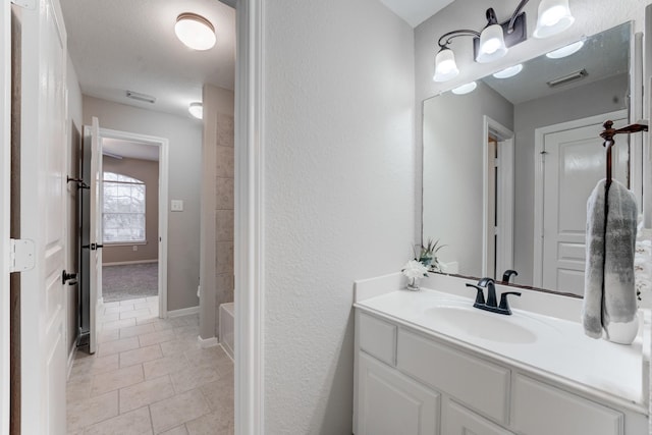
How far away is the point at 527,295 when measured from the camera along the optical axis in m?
1.30

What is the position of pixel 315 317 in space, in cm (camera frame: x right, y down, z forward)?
(-5, 47, 129)

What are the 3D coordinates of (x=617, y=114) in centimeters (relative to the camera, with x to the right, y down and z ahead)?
(116, -41, 109)

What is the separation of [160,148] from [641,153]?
396 cm

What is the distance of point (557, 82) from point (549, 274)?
89 cm

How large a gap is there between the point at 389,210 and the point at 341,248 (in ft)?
1.41

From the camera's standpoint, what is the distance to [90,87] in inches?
106

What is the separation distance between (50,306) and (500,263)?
1995 mm

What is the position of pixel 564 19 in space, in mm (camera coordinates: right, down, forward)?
(1003, -830, 1146)

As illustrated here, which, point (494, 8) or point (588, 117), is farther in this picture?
point (494, 8)

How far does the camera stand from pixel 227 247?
278cm

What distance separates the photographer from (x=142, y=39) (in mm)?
2014

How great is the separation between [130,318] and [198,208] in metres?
1.49

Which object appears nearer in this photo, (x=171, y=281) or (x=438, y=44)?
(x=438, y=44)

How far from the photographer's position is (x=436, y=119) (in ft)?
5.63

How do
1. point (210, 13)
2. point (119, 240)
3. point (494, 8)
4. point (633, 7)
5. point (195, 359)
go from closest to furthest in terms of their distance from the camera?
point (633, 7), point (494, 8), point (210, 13), point (195, 359), point (119, 240)

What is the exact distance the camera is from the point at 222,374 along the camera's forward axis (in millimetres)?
2119

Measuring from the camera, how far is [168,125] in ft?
11.0

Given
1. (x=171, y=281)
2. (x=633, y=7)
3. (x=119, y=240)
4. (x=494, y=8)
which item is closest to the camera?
(x=633, y=7)

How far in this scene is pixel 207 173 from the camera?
105 inches

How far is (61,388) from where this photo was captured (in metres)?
1.21

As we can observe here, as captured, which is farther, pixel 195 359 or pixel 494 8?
pixel 195 359

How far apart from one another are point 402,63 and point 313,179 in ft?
3.44
